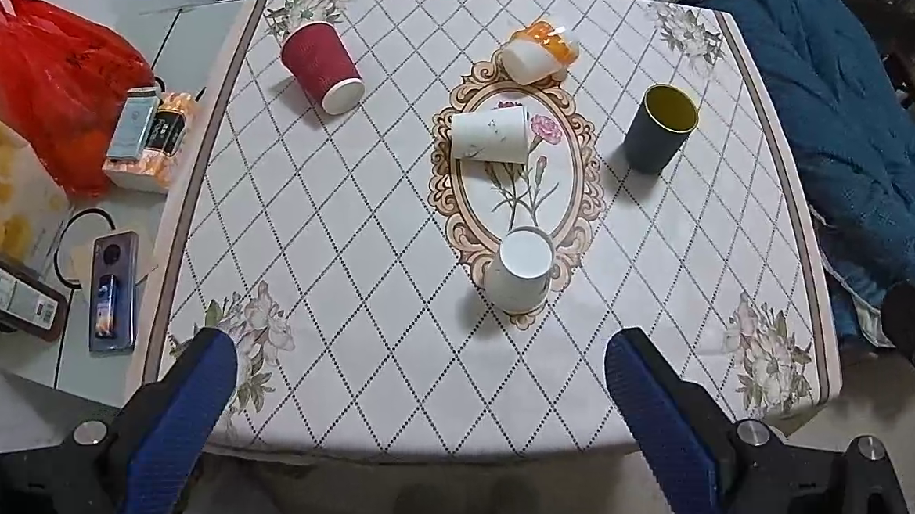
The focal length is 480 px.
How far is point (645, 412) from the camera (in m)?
0.086
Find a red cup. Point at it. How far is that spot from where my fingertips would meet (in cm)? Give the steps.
Where the fingertips would meet: at (416, 319), depth: about 13.1 cm
Red cup: at (322, 66), depth: about 60.2 cm
Forward = object depth - fingertip depth = 60.2 - 13.1 = 47.1 cm
Right of the fingertips: about -12.3 cm
Down from the fingertips: about -20.2 cm
Straight-line distance = sqrt(forward^2 + right^2 + down^2) = sqrt(47.1^2 + (-12.3)^2 + (-20.2)^2) = 52.7 cm
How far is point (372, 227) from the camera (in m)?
0.563
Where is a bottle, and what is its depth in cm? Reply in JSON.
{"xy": [19, 301], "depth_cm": 42.5}
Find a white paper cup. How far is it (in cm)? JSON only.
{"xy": [520, 269], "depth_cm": 43.7}
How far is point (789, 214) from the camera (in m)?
0.542
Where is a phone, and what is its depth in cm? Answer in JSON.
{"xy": [110, 292], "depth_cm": 51.1}
